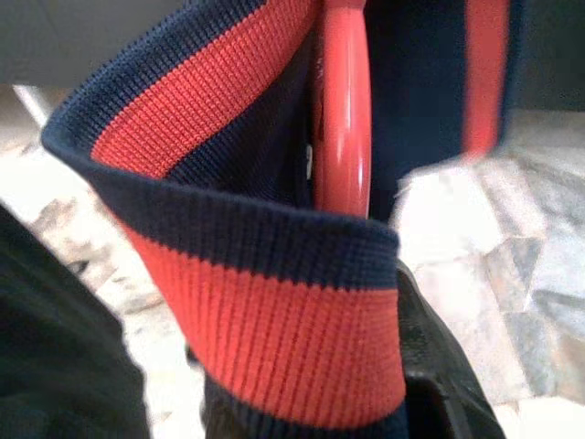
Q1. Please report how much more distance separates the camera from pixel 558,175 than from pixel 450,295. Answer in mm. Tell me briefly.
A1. Close to 231 mm.

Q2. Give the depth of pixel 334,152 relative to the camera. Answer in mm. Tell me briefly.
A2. Estimated at 66 mm.

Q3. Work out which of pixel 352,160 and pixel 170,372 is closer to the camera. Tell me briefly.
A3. Pixel 352,160.

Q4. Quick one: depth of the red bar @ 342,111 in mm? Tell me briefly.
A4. Close to 65 mm.

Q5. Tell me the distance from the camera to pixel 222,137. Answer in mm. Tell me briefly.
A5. 69 mm, roughly.

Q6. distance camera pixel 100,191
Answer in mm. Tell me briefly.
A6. Depth: 54 mm.

